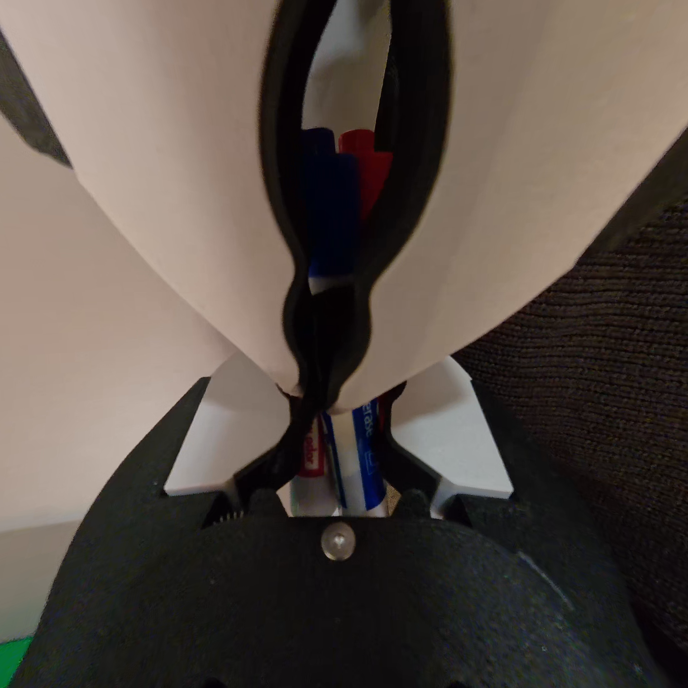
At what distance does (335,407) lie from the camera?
64 mm

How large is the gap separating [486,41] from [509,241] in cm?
1.9

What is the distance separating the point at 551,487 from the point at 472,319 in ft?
0.15

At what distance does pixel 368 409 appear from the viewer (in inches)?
3.30

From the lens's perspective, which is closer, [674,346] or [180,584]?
[180,584]

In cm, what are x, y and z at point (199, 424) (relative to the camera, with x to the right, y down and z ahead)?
(-3.8, 2.1, 7.6)

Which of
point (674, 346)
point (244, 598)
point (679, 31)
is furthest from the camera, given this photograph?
point (674, 346)

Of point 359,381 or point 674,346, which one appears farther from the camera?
point 674,346

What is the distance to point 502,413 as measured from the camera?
0.08 meters

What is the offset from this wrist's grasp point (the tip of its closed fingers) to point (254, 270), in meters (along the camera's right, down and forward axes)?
(-0.010, -0.001, -0.106)

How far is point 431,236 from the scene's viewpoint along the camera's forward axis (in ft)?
0.12

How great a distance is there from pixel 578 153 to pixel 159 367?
16.2 cm

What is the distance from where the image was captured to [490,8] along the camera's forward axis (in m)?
0.02

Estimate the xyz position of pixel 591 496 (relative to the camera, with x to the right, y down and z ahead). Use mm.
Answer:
(147, 91, 172)

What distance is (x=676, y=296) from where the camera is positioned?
0.13m

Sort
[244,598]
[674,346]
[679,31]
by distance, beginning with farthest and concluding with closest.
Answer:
[674,346]
[244,598]
[679,31]

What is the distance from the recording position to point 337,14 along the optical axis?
0.11 meters

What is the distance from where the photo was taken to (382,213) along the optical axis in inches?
1.58

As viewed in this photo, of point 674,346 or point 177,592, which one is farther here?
point 674,346

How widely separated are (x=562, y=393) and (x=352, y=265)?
15.8cm

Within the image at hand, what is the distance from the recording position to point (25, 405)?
0.423 feet

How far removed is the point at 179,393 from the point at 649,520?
257 millimetres

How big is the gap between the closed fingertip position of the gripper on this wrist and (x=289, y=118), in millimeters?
114

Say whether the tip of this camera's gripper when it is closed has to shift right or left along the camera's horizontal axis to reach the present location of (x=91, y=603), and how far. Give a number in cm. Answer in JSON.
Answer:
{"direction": "left", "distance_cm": 3.9}

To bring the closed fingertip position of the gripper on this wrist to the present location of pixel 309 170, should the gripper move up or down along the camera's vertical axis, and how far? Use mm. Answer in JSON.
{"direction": "up", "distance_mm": 26}

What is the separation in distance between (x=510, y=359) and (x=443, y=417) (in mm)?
104

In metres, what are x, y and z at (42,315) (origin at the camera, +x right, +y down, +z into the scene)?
(-0.125, -0.012, 0.119)
